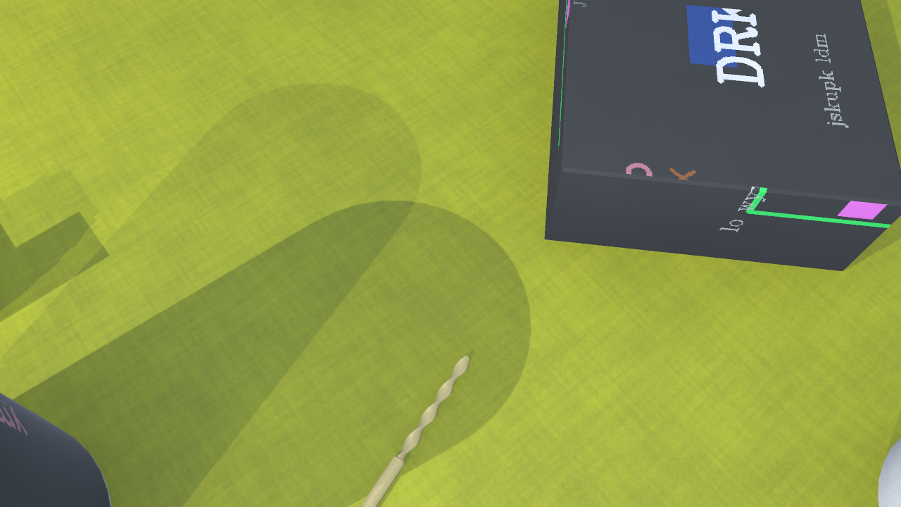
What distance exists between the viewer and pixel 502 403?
0.190m

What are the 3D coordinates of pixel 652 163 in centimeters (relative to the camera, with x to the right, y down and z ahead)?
(5.2, -2.3, 18.5)

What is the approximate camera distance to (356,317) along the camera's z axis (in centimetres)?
20.2

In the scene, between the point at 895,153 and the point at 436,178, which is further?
the point at 436,178

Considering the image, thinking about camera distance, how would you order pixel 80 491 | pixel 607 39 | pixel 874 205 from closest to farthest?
pixel 80 491, pixel 874 205, pixel 607 39

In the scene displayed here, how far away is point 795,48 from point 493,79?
94 mm

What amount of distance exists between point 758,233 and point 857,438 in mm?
59

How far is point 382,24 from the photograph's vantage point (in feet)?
0.849

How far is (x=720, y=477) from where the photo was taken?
182mm

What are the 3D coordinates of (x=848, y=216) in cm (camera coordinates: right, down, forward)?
(10.4, -1.0, 18.7)

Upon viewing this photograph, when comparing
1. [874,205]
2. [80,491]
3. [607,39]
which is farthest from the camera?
[607,39]

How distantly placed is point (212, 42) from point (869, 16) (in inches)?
9.44

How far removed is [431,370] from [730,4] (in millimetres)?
140

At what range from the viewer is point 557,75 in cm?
23.4

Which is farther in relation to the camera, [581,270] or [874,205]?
[581,270]

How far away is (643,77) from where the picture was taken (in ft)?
0.655

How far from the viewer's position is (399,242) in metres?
0.214

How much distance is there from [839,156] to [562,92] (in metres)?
0.076

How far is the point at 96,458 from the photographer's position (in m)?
0.182

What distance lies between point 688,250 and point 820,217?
0.118ft

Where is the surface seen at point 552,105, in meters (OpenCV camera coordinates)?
(0.034, -0.050, 0.241)

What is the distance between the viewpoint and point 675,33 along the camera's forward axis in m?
0.208
